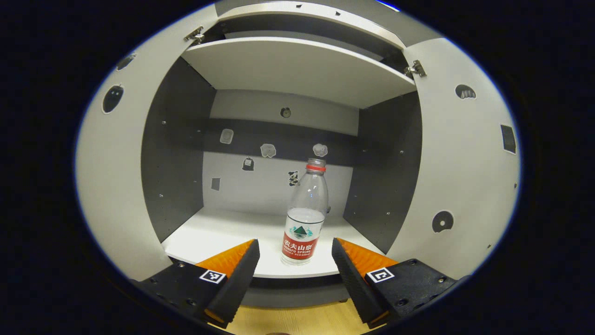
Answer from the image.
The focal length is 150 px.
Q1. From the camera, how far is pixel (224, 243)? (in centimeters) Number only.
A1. 27.2

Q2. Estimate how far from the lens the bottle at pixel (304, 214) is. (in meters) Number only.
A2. 0.207

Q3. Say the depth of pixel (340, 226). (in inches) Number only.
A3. 17.3

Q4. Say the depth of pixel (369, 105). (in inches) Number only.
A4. 15.9

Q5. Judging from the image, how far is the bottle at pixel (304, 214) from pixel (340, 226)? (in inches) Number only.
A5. 11.8

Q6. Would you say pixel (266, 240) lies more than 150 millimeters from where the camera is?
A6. yes

